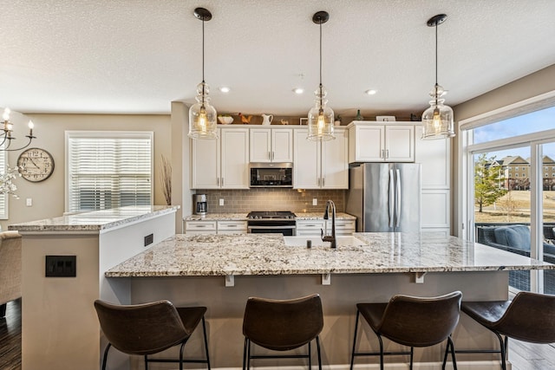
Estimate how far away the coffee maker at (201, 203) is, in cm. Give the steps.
Edges: (200, 193), (200, 216)
True size ~ 36.3 cm
Size in the image = 216 - 193 = 23 px
Focal length ~ 260 px
Depth = focal length * true size / size in the image = 260 * 36.3 / 23 = 410.3 cm
